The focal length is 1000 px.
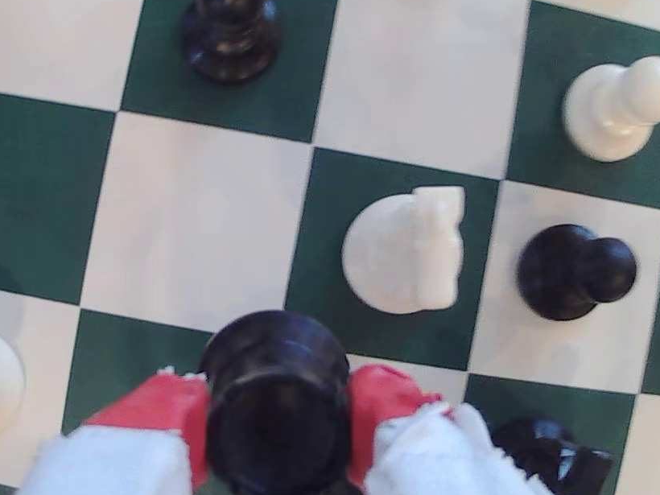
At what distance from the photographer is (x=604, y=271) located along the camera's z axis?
16.4 centimetres

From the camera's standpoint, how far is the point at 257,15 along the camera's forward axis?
0.541 feet

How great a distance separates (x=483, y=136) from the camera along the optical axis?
19.2 cm

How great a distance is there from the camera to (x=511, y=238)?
192 mm

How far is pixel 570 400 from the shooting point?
192mm

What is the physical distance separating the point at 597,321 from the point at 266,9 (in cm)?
8.9

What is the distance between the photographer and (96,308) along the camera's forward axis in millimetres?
183

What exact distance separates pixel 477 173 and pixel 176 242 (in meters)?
0.059

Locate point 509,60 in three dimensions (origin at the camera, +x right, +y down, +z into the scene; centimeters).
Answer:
(3.6, -3.7, 19.3)

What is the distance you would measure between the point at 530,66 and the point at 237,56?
5.9 centimetres

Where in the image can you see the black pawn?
[278,409]

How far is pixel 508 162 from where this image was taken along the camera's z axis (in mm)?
192

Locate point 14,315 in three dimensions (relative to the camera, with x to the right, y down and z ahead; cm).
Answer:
(-5.9, 1.3, 18.2)

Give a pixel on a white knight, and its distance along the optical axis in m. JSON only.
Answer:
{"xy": [405, 253], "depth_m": 0.163}

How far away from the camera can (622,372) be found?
0.632 feet

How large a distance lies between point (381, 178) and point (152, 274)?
4.7 centimetres
